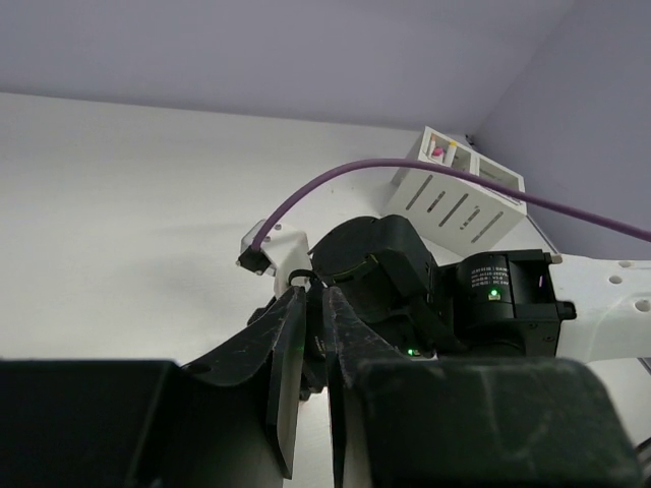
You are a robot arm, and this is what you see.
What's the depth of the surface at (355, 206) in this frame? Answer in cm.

Roughly 66.6 centimetres

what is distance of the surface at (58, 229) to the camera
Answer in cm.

Roughly 45.0 centimetres

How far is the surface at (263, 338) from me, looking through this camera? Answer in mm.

Roughly 93 millimetres

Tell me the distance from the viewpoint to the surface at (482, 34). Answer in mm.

Roughly 781 millimetres

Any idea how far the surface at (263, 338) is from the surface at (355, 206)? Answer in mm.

Roughly 583 millimetres

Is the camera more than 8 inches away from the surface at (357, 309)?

Yep

